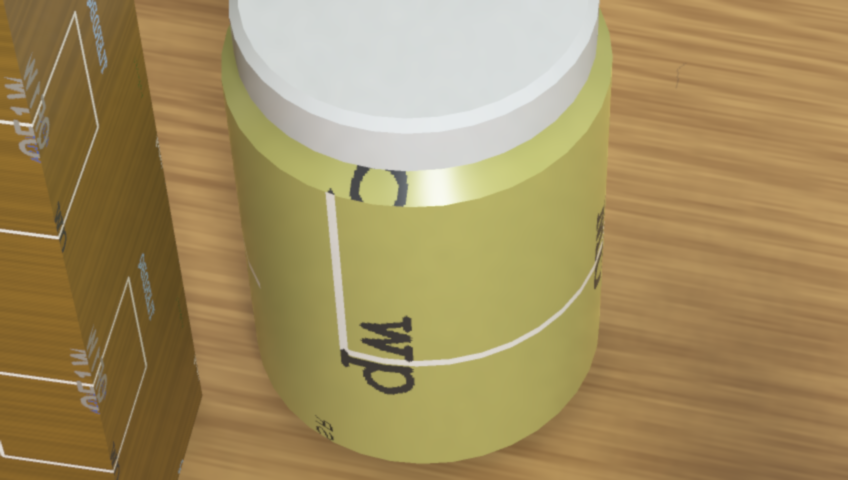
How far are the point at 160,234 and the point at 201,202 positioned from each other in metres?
0.10

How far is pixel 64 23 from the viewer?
16.19 inches

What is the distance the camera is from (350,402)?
52.3cm

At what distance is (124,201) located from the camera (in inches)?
18.31

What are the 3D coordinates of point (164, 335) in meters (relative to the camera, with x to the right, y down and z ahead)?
(-0.055, 0.020, 0.511)

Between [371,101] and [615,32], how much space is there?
7.13 inches

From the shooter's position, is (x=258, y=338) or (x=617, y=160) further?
(x=617, y=160)

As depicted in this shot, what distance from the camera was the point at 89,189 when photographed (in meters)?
0.44

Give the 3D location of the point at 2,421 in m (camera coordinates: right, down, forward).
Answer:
(-0.083, 0.036, 0.476)

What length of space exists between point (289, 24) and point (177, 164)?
13.8 centimetres

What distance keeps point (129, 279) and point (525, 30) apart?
92 mm

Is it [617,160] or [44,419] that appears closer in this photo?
[44,419]

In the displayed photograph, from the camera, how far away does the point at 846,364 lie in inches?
21.93

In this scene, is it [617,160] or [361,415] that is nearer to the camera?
[361,415]

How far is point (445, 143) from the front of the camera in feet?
1.50

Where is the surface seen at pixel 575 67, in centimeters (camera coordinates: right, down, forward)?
(2.9, -3.3, 46.5)

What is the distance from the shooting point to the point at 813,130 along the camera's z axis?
602mm

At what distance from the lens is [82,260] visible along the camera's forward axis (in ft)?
1.45

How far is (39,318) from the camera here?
445 mm

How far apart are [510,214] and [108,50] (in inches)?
3.44

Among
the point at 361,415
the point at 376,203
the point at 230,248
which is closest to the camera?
the point at 376,203

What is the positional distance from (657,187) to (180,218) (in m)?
0.12

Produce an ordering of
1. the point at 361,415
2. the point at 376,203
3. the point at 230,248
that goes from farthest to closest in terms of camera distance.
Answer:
the point at 230,248 > the point at 361,415 > the point at 376,203
